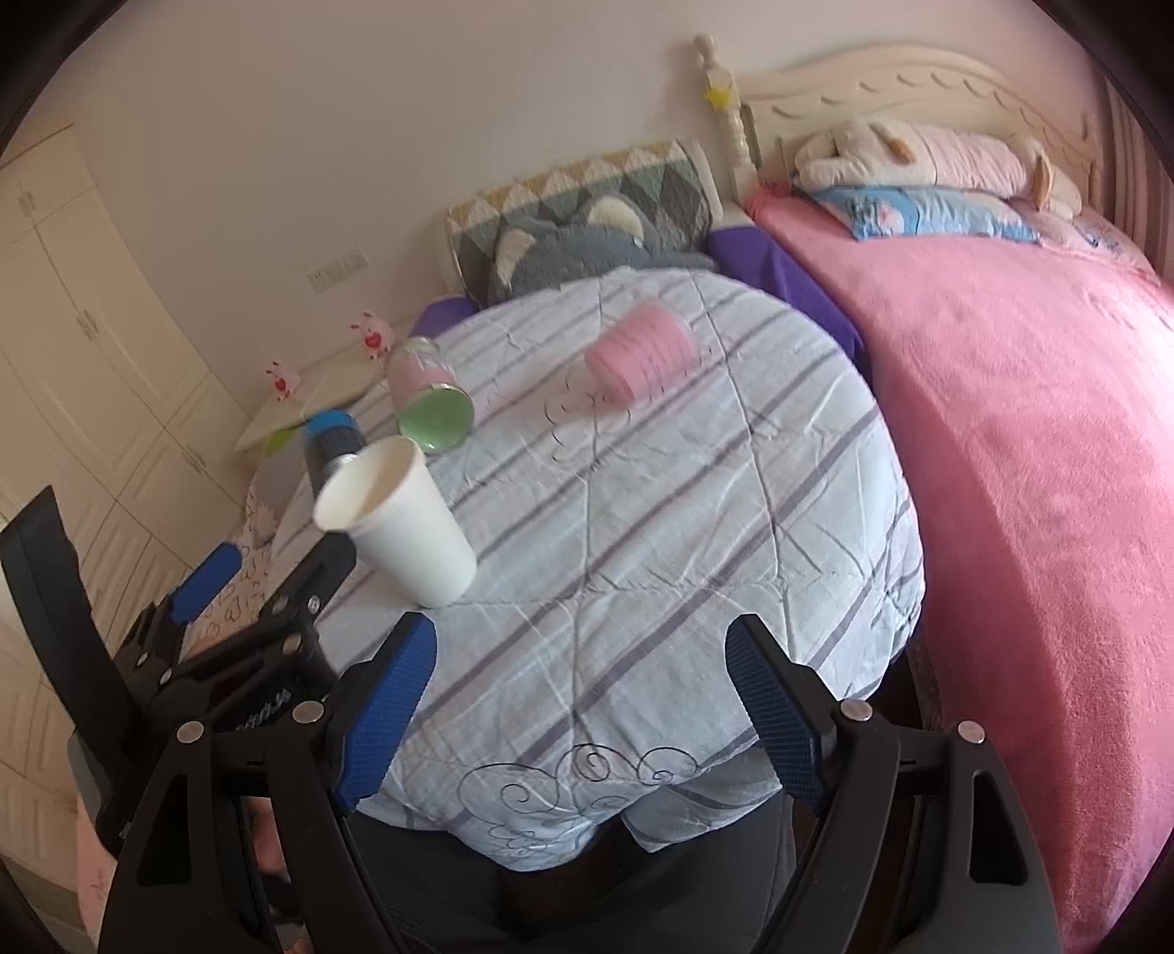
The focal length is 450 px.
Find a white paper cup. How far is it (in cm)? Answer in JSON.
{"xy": [385, 508], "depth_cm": 21.2}
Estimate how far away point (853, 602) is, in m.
0.20
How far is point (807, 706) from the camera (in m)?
0.07
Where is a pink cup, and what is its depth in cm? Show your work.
Pixel: (650, 346)
Edge pixels: (619, 320), (665, 387)
Size in pixels = sqrt((665 - 619)^2 + (387 - 320)^2) = 81 px
Physical size ≈ 6.0 cm
Distance = focal length * physical size / size in pixels = 450 * 6.0 / 81 = 33.3 cm
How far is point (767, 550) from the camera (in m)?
0.23
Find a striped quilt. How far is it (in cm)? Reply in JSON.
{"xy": [580, 697], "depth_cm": 21.1}
